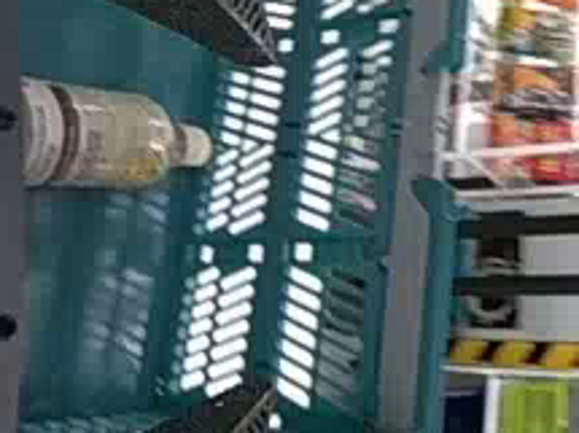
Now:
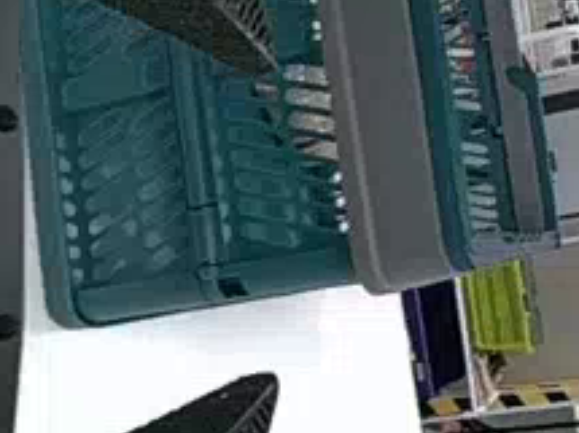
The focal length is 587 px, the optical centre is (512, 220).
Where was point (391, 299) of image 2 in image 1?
out of view
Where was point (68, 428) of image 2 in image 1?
out of view
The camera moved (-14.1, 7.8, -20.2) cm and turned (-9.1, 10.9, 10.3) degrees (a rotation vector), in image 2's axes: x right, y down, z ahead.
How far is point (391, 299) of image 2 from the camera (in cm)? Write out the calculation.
In image 1: out of view, so can't triangulate
Estimated depth ~ 76.1 cm
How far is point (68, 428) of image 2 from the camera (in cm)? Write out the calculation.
In image 1: out of view, so can't triangulate
Estimated depth ~ 32.0 cm
